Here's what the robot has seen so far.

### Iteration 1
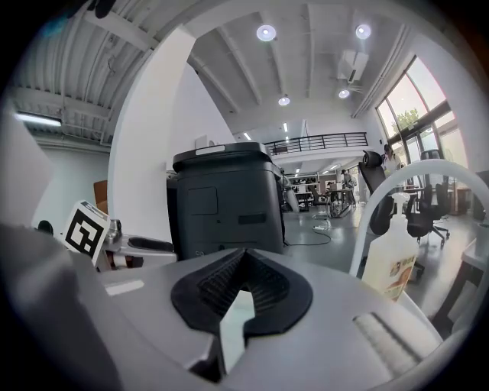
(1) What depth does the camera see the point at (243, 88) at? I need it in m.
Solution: around 4.3 m

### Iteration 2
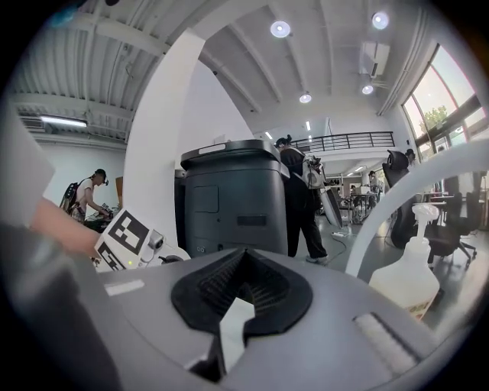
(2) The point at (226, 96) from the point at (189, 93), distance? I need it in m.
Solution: around 1.3 m
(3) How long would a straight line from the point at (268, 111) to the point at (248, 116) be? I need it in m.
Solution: around 1.1 m
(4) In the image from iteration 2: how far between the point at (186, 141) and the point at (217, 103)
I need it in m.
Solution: around 1.3 m
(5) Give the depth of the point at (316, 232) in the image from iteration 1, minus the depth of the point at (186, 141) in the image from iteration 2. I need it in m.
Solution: 0.6 m
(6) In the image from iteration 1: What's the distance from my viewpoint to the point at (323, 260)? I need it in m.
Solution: around 1.1 m
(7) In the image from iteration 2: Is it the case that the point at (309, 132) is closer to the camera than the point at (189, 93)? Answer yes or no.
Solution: no
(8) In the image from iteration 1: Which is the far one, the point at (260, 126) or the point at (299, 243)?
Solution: the point at (260, 126)
